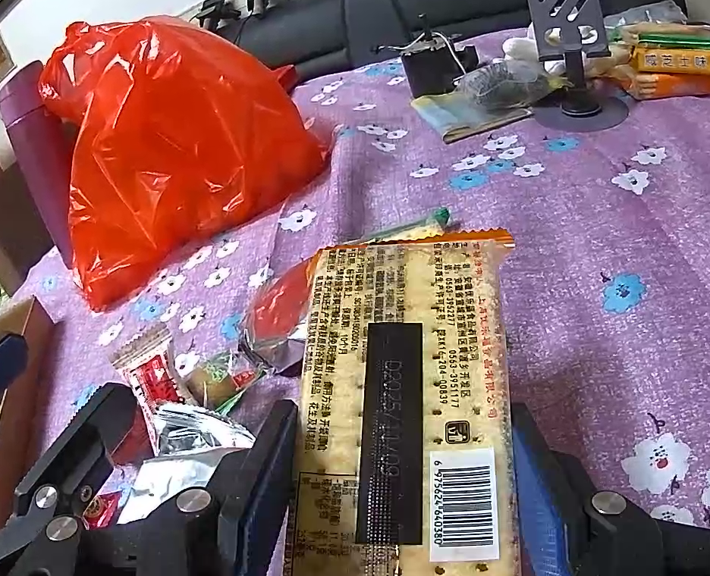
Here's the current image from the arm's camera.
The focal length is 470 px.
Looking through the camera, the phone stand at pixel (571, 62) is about 13in away.
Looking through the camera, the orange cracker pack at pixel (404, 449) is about 4in away.
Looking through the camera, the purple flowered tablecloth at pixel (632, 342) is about 7in away.
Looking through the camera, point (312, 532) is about 4in away.
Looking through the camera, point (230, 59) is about 14in away.
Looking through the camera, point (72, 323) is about 14in away.
